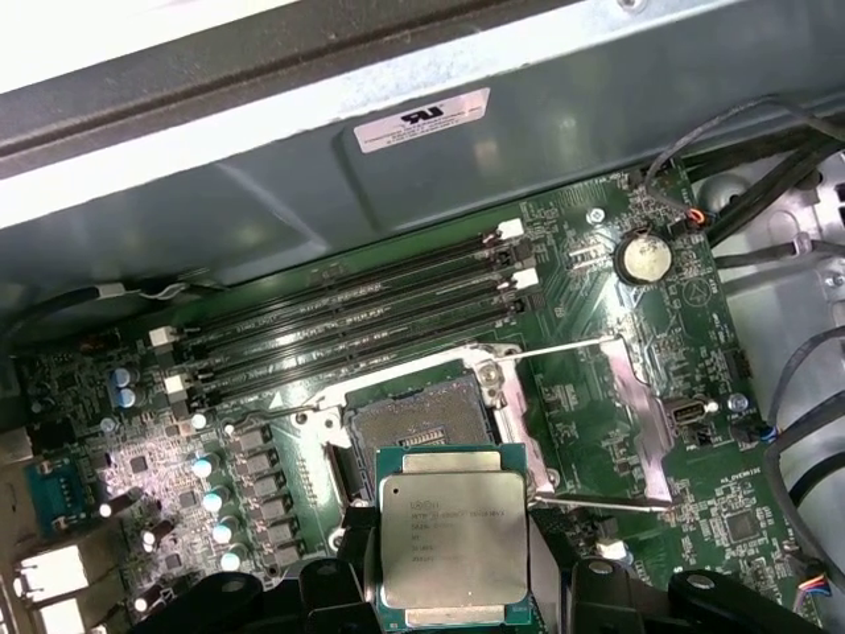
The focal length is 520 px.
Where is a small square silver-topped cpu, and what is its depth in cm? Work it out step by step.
Location: (453, 527)
Endpoints: (452, 473), (455, 607)
Size in the image = sqrt((455 - 452)^2 + (607 - 473)^2) = 134 px
True size ≈ 3.8 cm
Depth = focal length * true size / size in the image = 520 * 3.8 / 134 = 14.7 cm
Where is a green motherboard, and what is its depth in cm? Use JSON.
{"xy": [530, 274], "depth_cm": 20.8}
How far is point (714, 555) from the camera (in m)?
0.223
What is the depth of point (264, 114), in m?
0.077
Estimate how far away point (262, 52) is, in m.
0.075
